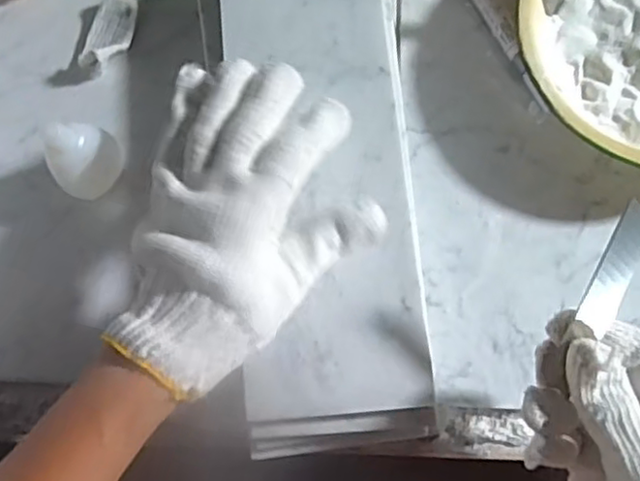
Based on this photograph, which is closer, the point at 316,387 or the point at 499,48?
the point at 316,387

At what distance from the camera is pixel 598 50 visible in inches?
16.61

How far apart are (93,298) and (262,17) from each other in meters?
0.21

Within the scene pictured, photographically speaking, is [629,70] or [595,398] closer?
[595,398]

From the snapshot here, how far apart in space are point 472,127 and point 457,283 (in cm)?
10.8

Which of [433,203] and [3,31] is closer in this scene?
[433,203]

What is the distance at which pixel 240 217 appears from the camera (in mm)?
313

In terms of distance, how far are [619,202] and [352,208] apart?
195mm

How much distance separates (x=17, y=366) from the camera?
0.42 metres

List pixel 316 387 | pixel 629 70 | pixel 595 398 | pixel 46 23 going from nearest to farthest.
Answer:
pixel 595 398 < pixel 316 387 < pixel 629 70 < pixel 46 23

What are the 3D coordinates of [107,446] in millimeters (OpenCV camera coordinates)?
(-97, 94, 302)

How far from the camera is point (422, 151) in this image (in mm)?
433

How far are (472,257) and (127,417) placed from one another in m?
0.23

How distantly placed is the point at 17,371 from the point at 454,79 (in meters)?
0.35

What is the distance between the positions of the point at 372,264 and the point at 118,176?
0.19 metres

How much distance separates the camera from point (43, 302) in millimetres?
429

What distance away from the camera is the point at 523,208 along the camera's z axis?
0.42m

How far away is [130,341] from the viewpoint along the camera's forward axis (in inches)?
12.22

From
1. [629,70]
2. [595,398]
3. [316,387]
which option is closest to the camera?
[595,398]

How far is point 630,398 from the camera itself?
29.8 centimetres

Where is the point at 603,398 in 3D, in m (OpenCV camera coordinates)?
(0.129, 0.071, 0.297)

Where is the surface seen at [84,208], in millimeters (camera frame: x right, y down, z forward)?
(-158, -22, 436)

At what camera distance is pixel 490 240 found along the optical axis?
41.3cm
